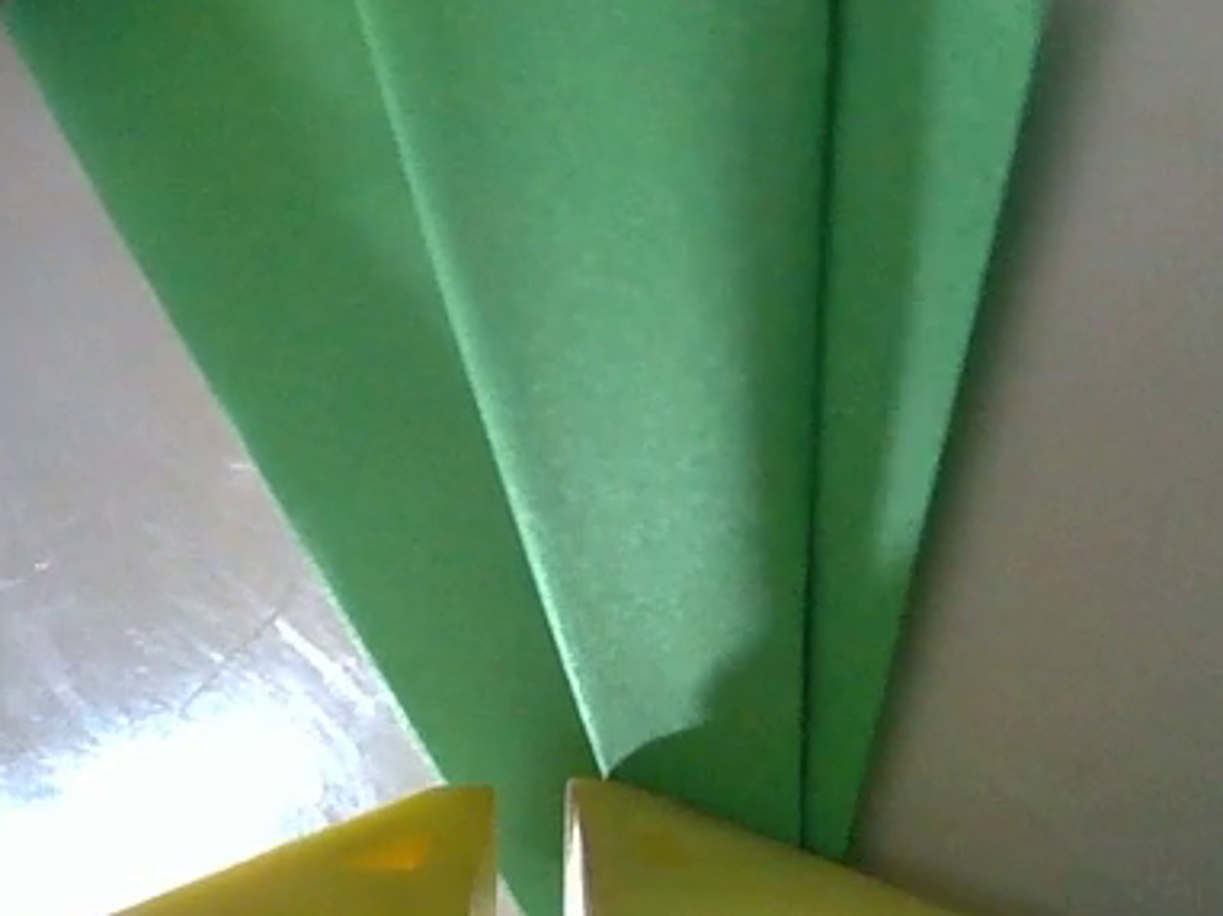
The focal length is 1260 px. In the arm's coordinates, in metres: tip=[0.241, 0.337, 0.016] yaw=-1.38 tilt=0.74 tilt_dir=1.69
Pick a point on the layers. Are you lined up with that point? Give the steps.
Layers: pixel (625, 270)
Where the gripper would land if lowered vertically: (576, 818)
Error right in the image: about 0.005 m
Error up in the image: about 0.046 m
Image right, in the arm's axes = (cos(yaw), sin(yaw)) = (cos(-1.38), sin(-1.38)) = (0.190, -0.982)
Image up, in the arm's axes = (-sin(yaw), cos(yaw)) = (0.982, 0.190)
Move = error right * image right + error up * image up = 0.005 * (0.190, -0.982) + 0.046 * (0.982, 0.190) = (0.046, 0.004) m
Target = tip + move = (0.241, 0.337) + (0.046, 0.004) = (0.287, 0.341) m
Length of the move = sqrt(0.046^2 + 0.004^2) = 0.046 m
Lined up (within 0.02 m)? 0.046 >= 0.02, so no
